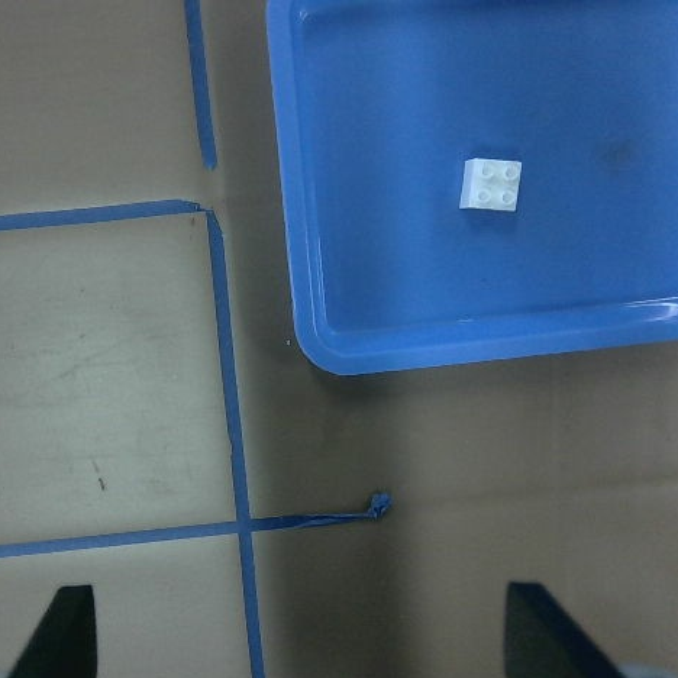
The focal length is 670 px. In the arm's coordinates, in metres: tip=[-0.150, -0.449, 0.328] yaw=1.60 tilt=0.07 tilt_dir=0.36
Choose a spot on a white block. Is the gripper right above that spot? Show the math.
White block: pixel (490, 180)
Where the gripper would land: (258, 350)
Error right in the picture ≈ 0.155 m
Error up in the picture ≈ 0.119 m
Picture right, in the arm's axes = (cos(yaw), sin(yaw)) = (cos(1.60), sin(1.60)) = (-0.029, 1.000)
Picture up, in the arm's axes = (-sin(yaw), cos(yaw)) = (-1.000, -0.029)
Move = error right × picture right + error up × picture up = 0.155 × (-0.029, 1.000) + 0.119 × (-1.000, -0.029) = (-0.123, 0.152) m
New position = tip + move = (-0.150, -0.449) + (-0.123, 0.152) = (-0.273, -0.297) m
Length of the move = √((-0.123)² + 0.152²) = 0.196 m
Lined up (within 0.02 m)? 0.196 ≥ 0.02, so no
